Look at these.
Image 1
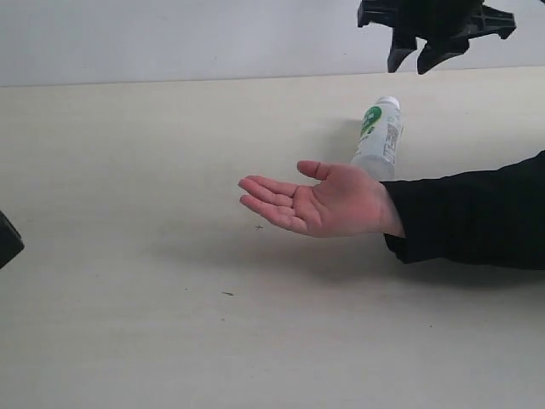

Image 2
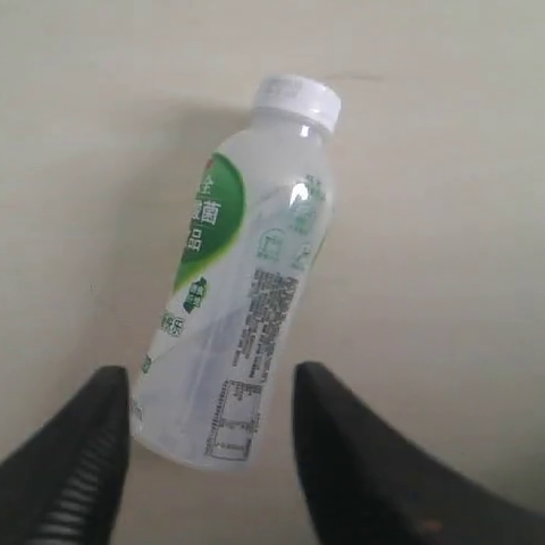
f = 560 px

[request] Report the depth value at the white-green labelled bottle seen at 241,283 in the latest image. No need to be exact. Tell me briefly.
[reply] It's 0.24m away.
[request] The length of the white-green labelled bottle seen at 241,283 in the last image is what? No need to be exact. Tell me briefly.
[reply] 0.18m end to end.
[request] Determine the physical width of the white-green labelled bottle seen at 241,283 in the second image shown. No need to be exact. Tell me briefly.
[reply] Roughly 0.06m.
